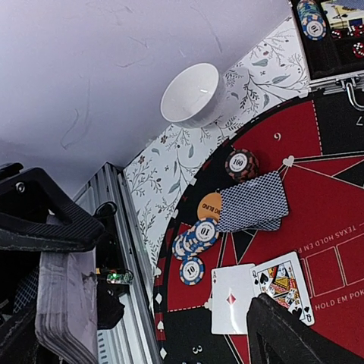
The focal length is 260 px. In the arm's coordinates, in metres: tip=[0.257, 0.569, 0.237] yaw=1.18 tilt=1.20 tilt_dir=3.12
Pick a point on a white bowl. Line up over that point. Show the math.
White bowl: pixel (191, 95)
Where the gripper would land: (150, 312)
Error right in the image ≈ -0.052 m (as if seen from straight overhead; perspective puts the point's pixel right of the landing spot)
Error up in the image ≈ 0.354 m
Image right, in the arm's axes = (cos(yaw), sin(yaw)) = (cos(1.18), sin(1.18)) = (0.381, 0.925)
Image up, in the arm's axes = (-sin(yaw), cos(yaw)) = (-0.925, 0.381)
Move = error right · image right + error up · image up = -0.052 · (0.381, 0.925) + 0.354 · (-0.925, 0.381) = (-0.347, 0.087) m
Goal = tip + move = (0.257, 0.569) + (-0.347, 0.087) = (-0.090, 0.656) m
Distance to move = √((-0.347)² + 0.087²) = 0.358 m
Lined up before moving (within 0.02 m)? 0.358 ≥ 0.02, so no
